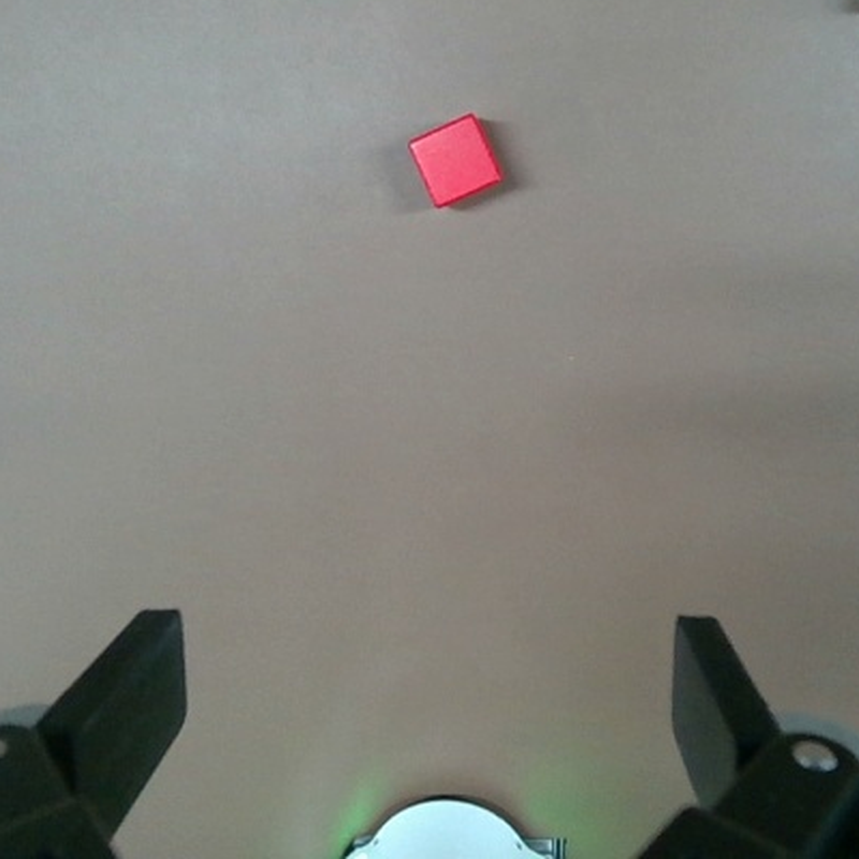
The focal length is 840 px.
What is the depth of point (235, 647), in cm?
70.1
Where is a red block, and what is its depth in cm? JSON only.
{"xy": [456, 159], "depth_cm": 55.9}
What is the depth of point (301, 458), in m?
0.66
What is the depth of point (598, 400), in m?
0.65
